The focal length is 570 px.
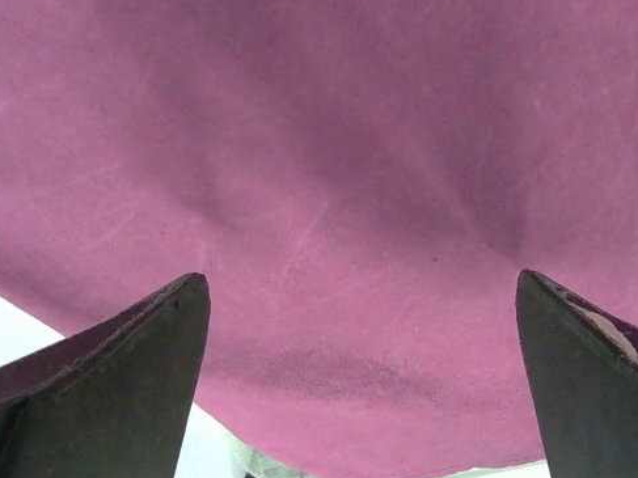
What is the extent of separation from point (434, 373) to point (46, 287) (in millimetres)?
139

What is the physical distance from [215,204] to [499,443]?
0.458 feet

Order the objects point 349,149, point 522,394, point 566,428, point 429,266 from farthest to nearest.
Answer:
point 522,394, point 429,266, point 349,149, point 566,428

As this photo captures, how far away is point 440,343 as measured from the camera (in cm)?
18.3

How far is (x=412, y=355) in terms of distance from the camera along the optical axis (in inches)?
7.52

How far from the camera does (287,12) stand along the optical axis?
0.385ft

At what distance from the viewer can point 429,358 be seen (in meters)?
0.189

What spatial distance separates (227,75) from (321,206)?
42mm

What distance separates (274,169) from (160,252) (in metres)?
0.057

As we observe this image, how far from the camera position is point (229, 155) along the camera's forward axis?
0.489 ft

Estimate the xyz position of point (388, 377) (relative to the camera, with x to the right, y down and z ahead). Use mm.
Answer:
(25, 48, 199)

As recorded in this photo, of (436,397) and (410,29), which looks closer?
(410,29)

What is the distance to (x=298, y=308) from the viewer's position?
188 millimetres

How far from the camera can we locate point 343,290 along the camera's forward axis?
0.576ft

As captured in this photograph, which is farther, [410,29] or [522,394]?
[522,394]

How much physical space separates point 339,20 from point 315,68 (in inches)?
0.52

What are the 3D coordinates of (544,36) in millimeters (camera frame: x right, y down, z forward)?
(45, -40, 107)

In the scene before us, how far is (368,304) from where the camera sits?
177 mm

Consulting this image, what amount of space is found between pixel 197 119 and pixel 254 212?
0.031 meters

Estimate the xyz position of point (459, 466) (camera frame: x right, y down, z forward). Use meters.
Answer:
(0.058, 0.094, 0.232)

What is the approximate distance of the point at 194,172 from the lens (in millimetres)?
156

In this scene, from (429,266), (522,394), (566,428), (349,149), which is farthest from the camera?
(522,394)

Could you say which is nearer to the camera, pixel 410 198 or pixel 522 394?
pixel 410 198
